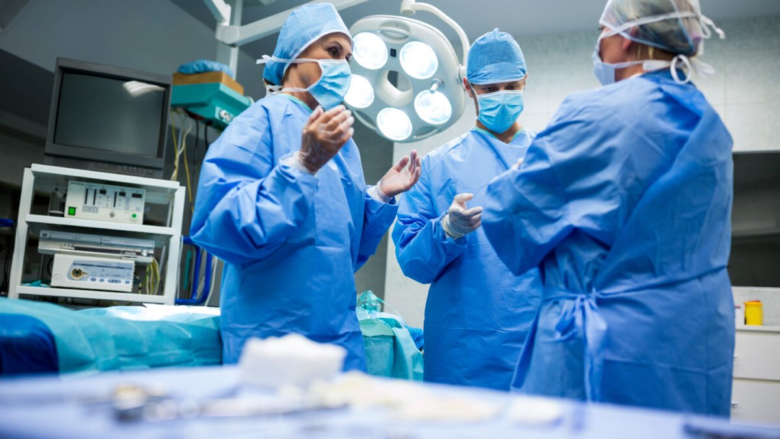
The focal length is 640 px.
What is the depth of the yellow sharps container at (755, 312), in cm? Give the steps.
Edge pixels: (753, 299), (753, 325)
True span: about 16.2 cm
Span in pixels = 325 - 299 = 26 px
Distance from the camera = focal length * true span / span in pixels = 640 * 16.2 / 26 = 398.8 cm
